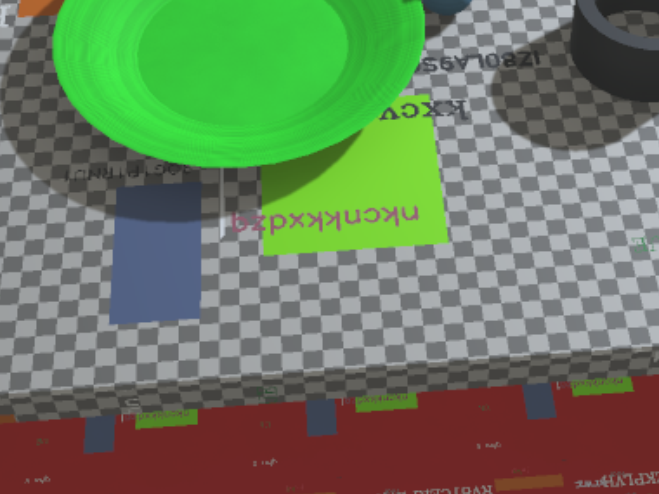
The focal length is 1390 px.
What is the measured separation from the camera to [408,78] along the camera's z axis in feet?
2.91

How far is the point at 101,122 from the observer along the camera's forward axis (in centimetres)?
87.6

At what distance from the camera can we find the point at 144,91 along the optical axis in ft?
3.00

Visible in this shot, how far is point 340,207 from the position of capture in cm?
85.7

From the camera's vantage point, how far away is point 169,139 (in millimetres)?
876

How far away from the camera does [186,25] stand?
95.3 centimetres

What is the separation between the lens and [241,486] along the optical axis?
1.46 metres

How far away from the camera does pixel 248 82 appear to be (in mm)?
918

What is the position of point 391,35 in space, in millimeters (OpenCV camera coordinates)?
(41, -141, 924)

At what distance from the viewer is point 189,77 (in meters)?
0.92
